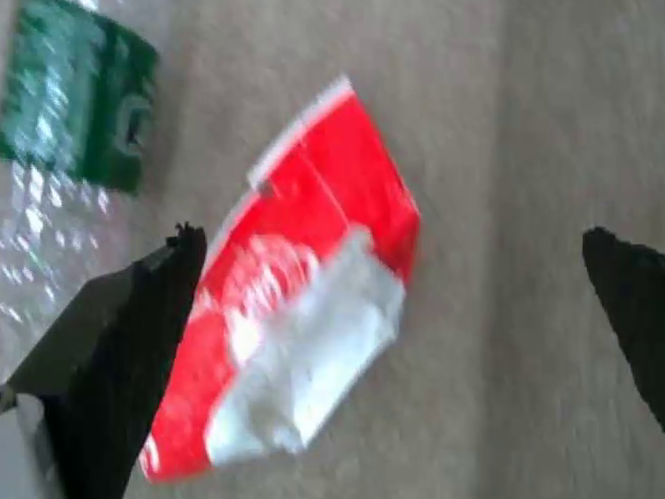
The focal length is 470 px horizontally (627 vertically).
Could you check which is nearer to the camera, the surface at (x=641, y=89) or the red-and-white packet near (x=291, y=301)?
The red-and-white packet near (x=291, y=301)
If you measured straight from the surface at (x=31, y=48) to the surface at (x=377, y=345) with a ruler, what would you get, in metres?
0.183 metres
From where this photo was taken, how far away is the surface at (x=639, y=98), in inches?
10.6 inches
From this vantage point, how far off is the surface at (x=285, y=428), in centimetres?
21.4 centimetres
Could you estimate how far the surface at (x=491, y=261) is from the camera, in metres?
0.260 metres
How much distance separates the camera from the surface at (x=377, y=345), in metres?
0.230 metres
